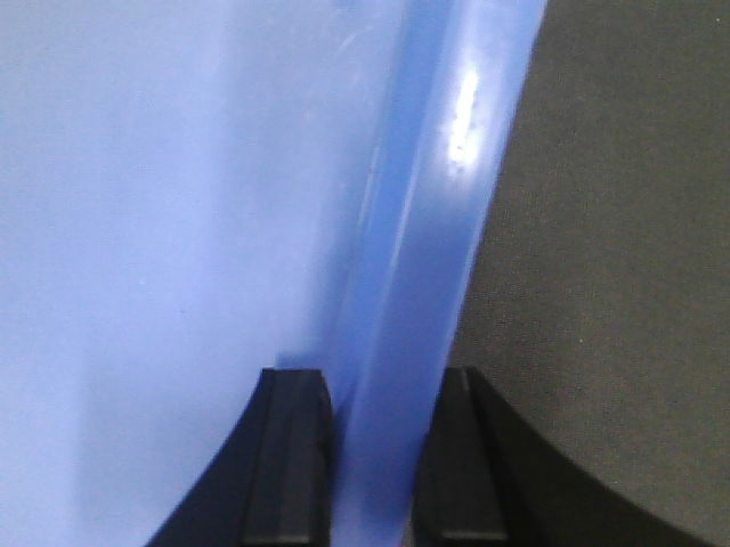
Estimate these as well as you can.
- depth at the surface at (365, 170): 13 centimetres
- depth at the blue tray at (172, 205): 13 centimetres
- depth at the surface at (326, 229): 13 centimetres
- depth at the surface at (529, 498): 7 centimetres
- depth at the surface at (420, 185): 10 centimetres
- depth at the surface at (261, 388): 10 centimetres
